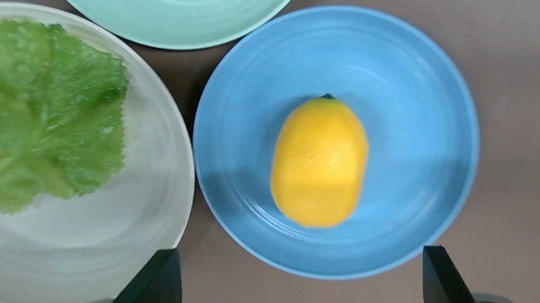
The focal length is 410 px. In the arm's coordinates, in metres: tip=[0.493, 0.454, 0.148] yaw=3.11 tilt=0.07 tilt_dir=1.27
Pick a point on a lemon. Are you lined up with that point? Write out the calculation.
Lemon: pixel (322, 145)
Where the gripper would land: (312, 176)
Gap right in the image ≈ 0.006 m
Gap up in the image ≈ 0.019 m
Image right, in the arm's axes = (cos(yaw), sin(yaw)) = (cos(3.11), sin(3.11)) = (-1.000, 0.032)
Image up, in the arm's axes = (-sin(yaw), cos(yaw)) = (-0.032, -1.000)
Move = gap right × image right + gap up × image up = 0.006 × (-1.000, 0.032) + 0.019 × (-0.032, -1.000) = (-0.007, -0.019) m
New position = tip + move = (0.493, 0.454) + (-0.007, -0.019) = (0.486, 0.435) m
Length of the move = √((-0.007)² + (-0.019)²) = 0.02025 m
Lined up (within 0.02 m)? 0.02025 ≥ 0.02, so no
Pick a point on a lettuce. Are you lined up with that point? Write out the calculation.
Lettuce: pixel (55, 89)
Where the gripper would land: (312, 176)
Gap right in the image ≈ -0.163 m
Gap up in the image ≈ 0.053 m
Image right, in the arm's axes = (cos(yaw), sin(yaw)) = (cos(3.11), sin(3.11)) = (-1.000, 0.032)
Image up, in the arm's axes = (-sin(yaw), cos(yaw)) = (-0.032, -1.000)
Move = gap right × image right + gap up × image up = -0.163 × (-1.000, 0.032) + 0.053 × (-0.032, -1.000) = (0.161, -0.058) m
New position = tip + move = (0.493, 0.454) + (0.161, -0.058) = (0.654, 0.396) m
Length of the move = √(0.161² + (-0.058)²) = 0.171 m
Lined up (within 0.02 m)? 0.171 ≥ 0.02, so no
